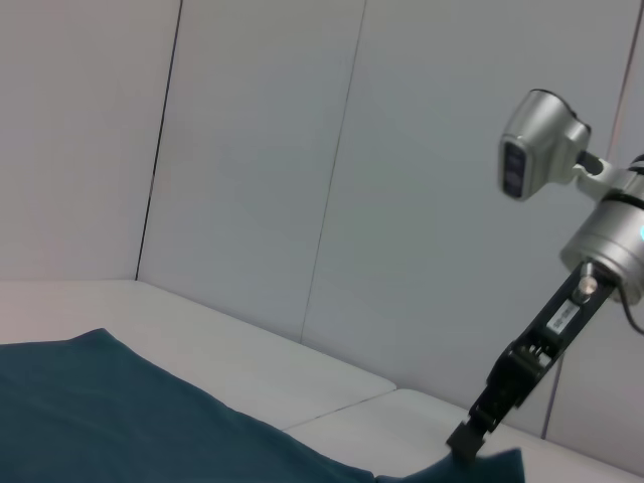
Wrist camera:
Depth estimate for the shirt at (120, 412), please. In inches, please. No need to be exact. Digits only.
23
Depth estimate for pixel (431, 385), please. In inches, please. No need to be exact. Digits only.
34
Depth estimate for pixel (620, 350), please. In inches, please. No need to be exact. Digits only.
29
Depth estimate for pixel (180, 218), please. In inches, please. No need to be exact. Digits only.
44
